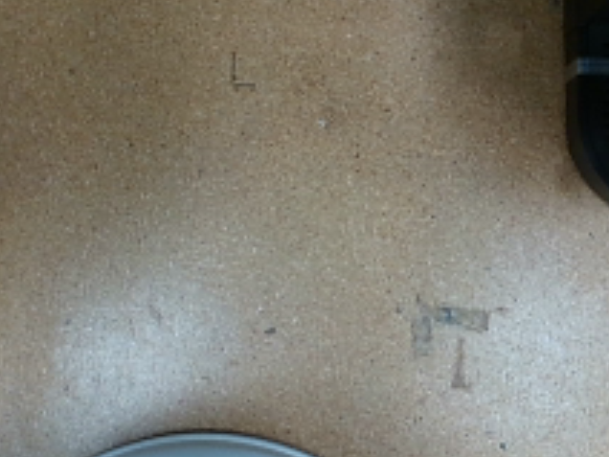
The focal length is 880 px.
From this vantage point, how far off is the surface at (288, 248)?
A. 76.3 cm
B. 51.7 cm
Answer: B
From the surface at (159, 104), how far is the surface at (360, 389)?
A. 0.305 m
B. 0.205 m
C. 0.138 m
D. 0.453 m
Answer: B
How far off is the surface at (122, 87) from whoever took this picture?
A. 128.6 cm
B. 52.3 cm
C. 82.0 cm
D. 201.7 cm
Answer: B
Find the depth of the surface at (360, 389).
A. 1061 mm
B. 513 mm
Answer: B
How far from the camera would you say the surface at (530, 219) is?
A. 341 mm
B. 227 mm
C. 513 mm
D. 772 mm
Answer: C
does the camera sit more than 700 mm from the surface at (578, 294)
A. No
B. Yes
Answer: A
